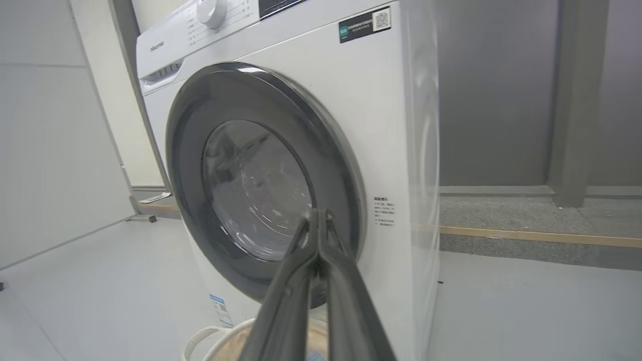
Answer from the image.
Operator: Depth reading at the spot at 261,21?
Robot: 15.8 inches.
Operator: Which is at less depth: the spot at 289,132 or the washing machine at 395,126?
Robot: The washing machine at 395,126.
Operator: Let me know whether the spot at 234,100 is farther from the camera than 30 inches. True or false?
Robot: False.
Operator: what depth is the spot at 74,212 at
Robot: 65.2 inches.
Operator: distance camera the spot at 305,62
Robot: 14.6 inches.
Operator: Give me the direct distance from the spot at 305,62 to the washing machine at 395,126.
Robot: 6.6 inches.
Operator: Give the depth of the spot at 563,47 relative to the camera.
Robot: 33.7 inches.
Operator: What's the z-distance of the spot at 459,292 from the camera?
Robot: 30.8 inches.
